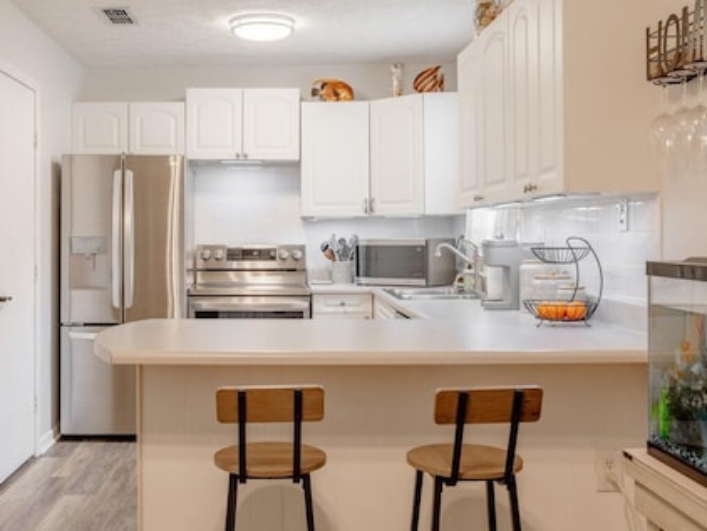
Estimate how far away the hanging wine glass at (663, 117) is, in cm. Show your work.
Opposite edges: (665, 85), (662, 159)
Real size ≈ 24.3 cm
Size in pixels = √((665 - 662)² + (159 - 85)²) = 74 px
Focal length ≈ 670 px
Depth = focal length × real size / size in pixels = 670 × 24.3 / 74 = 220.0 cm
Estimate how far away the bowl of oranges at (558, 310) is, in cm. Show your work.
Opposite edges: (526, 310), (592, 310)
Real size ≈ 25.6 cm
Size in pixels = 592 - 526 = 66 px
Depth = focal length × real size / size in pixels = 670 × 25.6 / 66 = 259.9 cm
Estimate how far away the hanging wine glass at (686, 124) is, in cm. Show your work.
Opposite edges: (698, 76), (693, 172)
Real size ≈ 30.5 cm
Size in pixels = √((698 - 693)² + (172 - 76)²) = 96 px
Depth = focal length × real size / size in pixels = 670 × 30.5 / 96 = 212.9 cm
